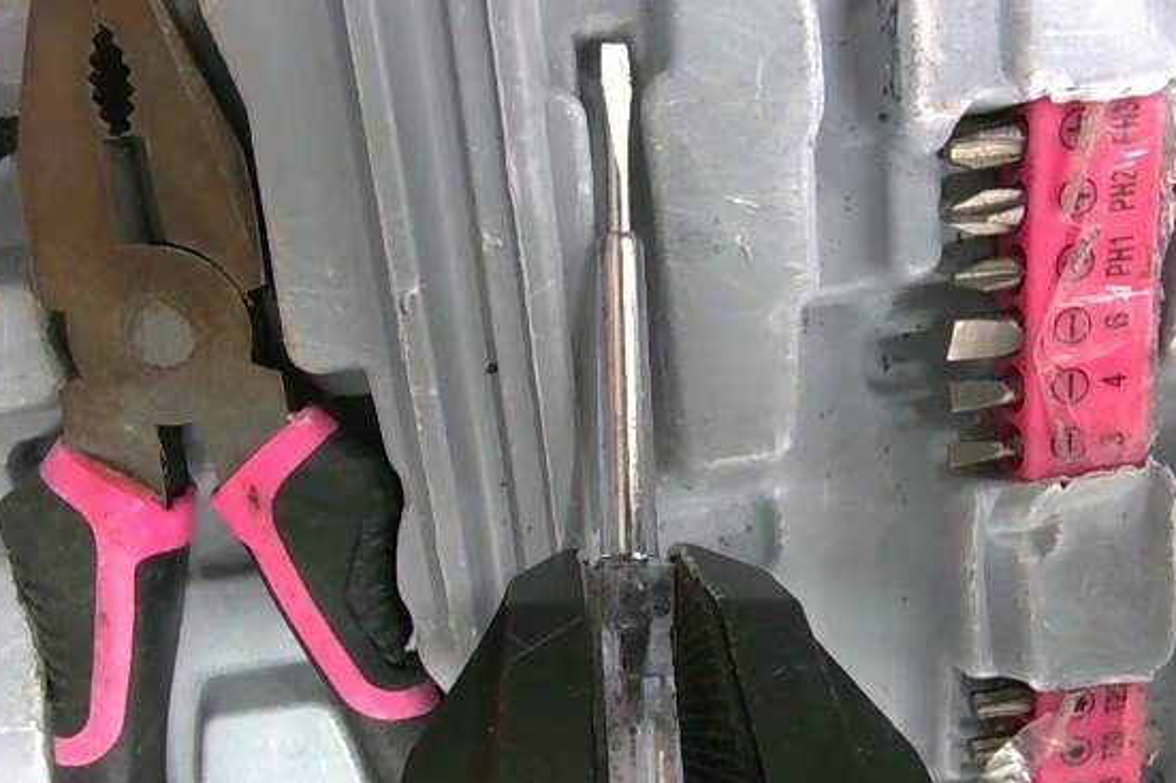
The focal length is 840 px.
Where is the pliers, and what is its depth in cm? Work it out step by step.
Location: (135, 186)
Endpoints: (3, 536), (380, 462)
Size in the image = sqrt((380 - 3)^2 + (536 - 462)^2) = 384 px
Real size: about 4.8 cm
Depth = focal length * real size / size in the image = 840 * 4.8 / 384 = 10.5 cm
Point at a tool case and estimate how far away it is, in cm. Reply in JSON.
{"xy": [415, 133], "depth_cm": 9.6}
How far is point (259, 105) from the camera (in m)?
0.096
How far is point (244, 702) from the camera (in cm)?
11.8
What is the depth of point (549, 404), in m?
0.104
